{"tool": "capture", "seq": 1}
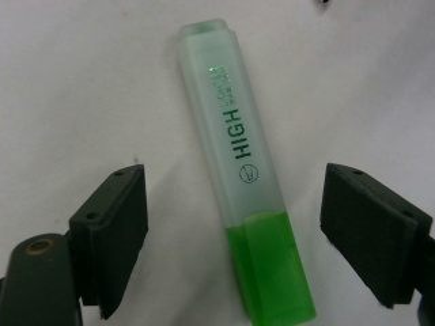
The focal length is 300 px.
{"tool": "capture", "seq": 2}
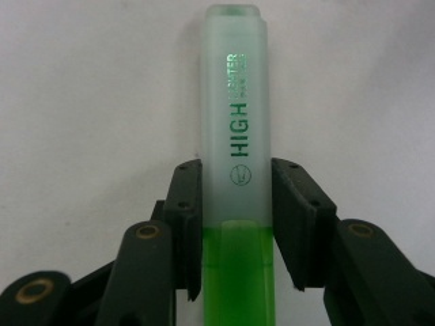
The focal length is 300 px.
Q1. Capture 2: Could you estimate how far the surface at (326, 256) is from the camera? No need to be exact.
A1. 7 cm

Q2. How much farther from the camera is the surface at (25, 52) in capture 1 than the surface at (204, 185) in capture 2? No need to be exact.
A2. 3 cm

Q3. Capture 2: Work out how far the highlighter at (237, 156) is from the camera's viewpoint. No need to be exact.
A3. 9 cm

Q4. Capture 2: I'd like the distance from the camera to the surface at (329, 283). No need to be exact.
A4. 7 cm

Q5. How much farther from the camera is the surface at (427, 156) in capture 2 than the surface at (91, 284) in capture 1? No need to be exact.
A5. 7 cm

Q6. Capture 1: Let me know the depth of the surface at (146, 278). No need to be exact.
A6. 11 cm

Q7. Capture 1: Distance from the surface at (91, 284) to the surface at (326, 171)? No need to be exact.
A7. 7 cm

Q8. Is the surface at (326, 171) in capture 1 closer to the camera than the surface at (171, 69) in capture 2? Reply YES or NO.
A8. YES

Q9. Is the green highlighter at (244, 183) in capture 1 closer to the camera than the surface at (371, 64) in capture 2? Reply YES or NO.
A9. YES

